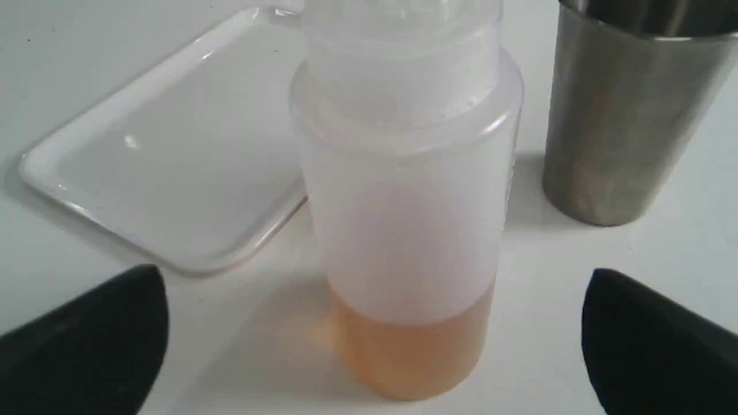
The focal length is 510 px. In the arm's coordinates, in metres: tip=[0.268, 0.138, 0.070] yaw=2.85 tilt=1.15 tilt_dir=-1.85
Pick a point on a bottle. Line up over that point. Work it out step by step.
Bottle: at (403, 230)
Where the gripper would land: below the image
Offset right in the image: about 0.007 m
Offset up in the image: about 0.035 m
Image right, in the arm's axes = (cos(yaw), sin(yaw)) = (cos(2.85), sin(2.85)) = (-0.958, 0.287)
Image up, in the arm's axes = (-sin(yaw), cos(yaw)) = (-0.287, -0.958)
Move = offset right * image right + offset up * image up = 0.007 * (-0.958, 0.287) + 0.035 * (-0.287, -0.958) = (-0.017, -0.032) m
New position = tip + move = (0.268, 0.138) + (-0.017, -0.032) = (0.251, 0.106) m
Distance to move = sqrt((-0.017)^2 + (-0.032)^2) = 0.036 m
Lined up before the move (within 0.02 m)? 0.036 >= 0.02, so no
